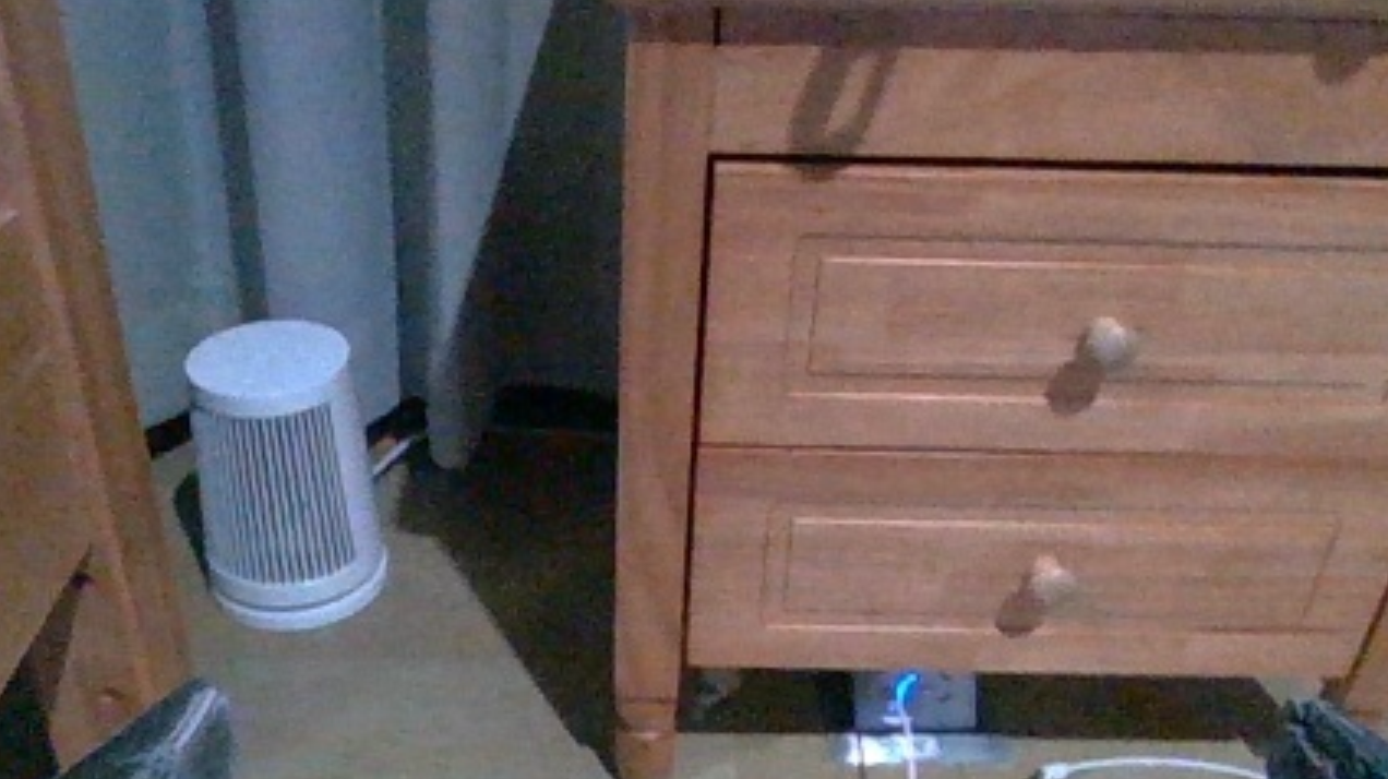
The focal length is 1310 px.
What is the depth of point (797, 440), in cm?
65.3
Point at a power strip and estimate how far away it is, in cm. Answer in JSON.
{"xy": [908, 731], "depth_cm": 82.1}
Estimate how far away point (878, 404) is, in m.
0.641
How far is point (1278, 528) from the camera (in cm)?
67.3
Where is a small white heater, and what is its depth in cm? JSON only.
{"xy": [279, 476], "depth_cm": 92.6}
